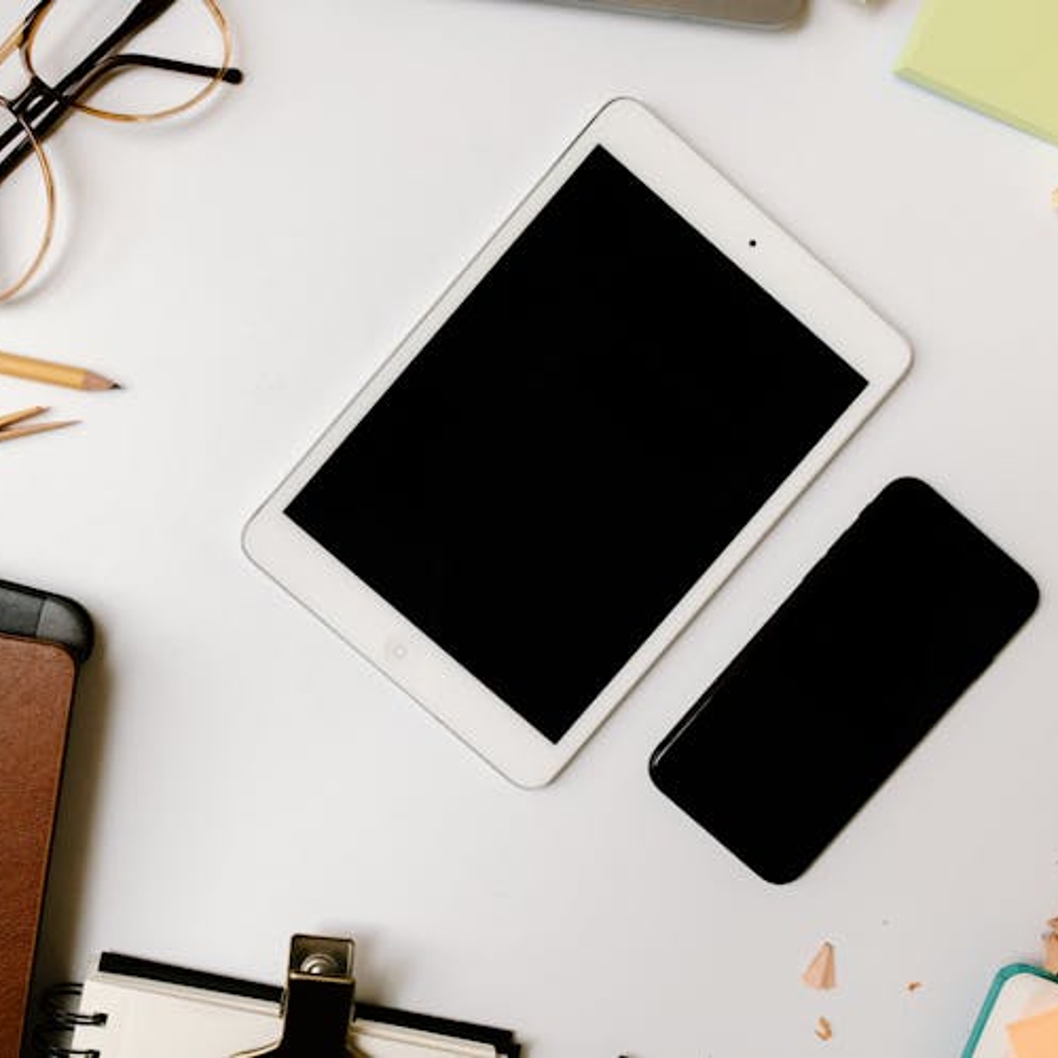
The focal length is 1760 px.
Query: What's the depth to the white tablet?
Result: 60.1 cm from the camera.
Query: What's the camera depth reading for the black smartphone?
Result: Roughly 60.7 cm from the viewpoint.
Query: How far back from the lens is the spot at (178,904)?
Result: Depth: 61.7 cm.
Query: What is the direct line distance between the black smartphone located at (843,682) and the white tablet located at (576,443)?
Result: 12.4 cm or so.
Query: Please report the distance between the lens and the spot at (259,151).
Result: The camera is 60.1 cm from the spot at (259,151).
Query: Depth estimate for the spot at (908,580), please.
Result: 60.4 cm or so.
Query: Quick sanity check: the spot at (216,762) more than 33 cm out from the camera?
Result: Yes
